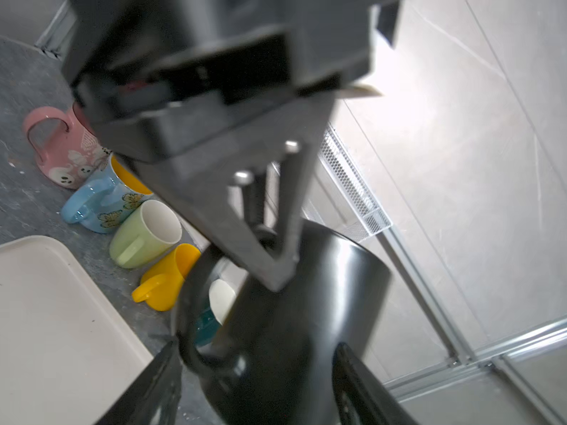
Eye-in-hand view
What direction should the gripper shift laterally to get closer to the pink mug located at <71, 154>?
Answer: left
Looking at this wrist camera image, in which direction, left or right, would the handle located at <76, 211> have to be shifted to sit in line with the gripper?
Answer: right
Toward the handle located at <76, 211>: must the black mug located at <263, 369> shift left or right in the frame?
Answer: left
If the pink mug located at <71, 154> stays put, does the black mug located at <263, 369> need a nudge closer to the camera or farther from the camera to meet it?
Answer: farther
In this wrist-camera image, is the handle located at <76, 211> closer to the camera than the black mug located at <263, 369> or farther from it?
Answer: farther
